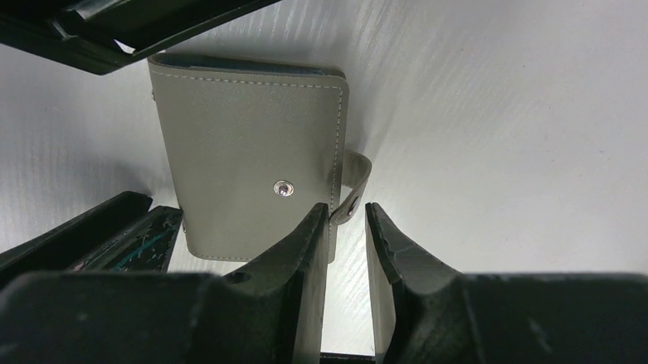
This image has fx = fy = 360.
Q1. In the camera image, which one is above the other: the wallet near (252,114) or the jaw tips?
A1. The wallet near (252,114).

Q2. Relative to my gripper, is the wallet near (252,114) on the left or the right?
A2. Left.

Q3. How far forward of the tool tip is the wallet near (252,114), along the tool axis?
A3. About 24mm.

